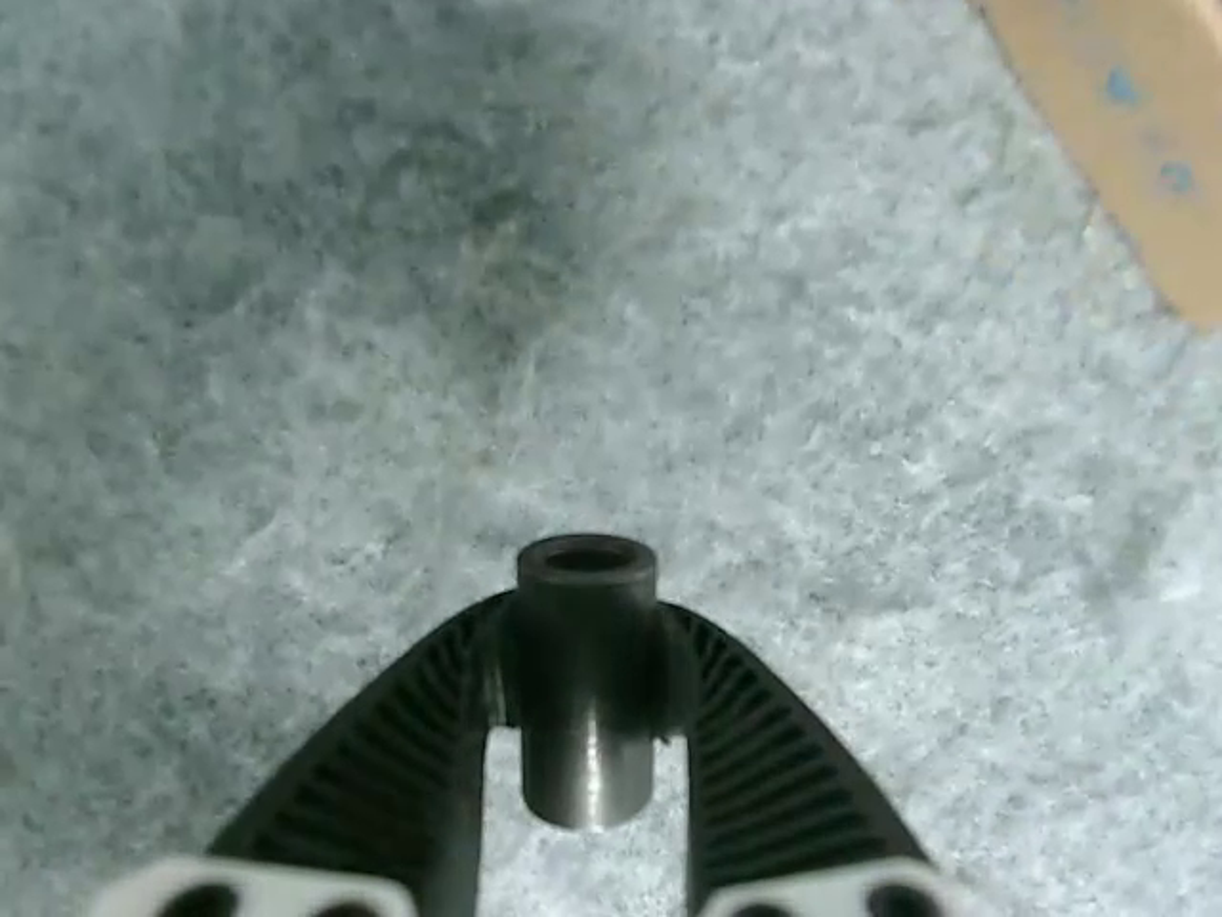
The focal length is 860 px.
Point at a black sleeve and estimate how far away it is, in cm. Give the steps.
Position in the image: (587, 726)
Edge pixels: (583, 535), (583, 828)
Span in the image = 828 - 535 = 293 px
Real span ≈ 4.0 cm
Distance from the camera = focal length * real span / span in the image = 860 * 4.0 / 293 = 11.7 cm
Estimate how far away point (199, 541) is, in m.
0.186
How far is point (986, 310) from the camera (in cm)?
20.4
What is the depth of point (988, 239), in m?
0.204
